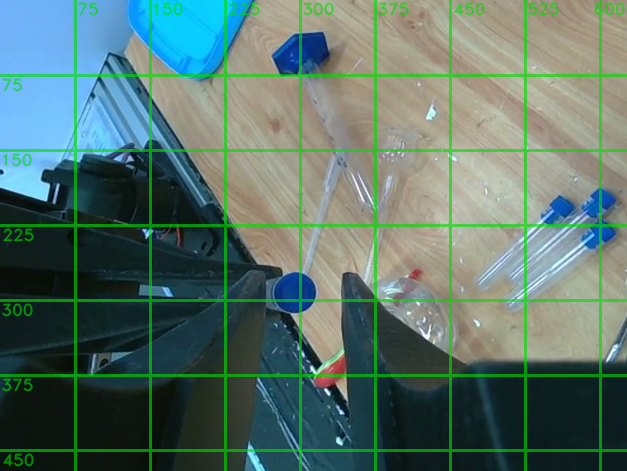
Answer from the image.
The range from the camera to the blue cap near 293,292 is 14.5cm.
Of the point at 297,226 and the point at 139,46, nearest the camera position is the point at 297,226.
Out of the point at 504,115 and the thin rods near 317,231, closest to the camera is the point at 504,115.
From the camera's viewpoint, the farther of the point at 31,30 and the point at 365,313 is the point at 31,30.
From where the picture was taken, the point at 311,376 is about 43.0cm away.
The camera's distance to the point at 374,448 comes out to 6.4cm.
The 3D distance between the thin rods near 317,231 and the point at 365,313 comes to 32.7cm.
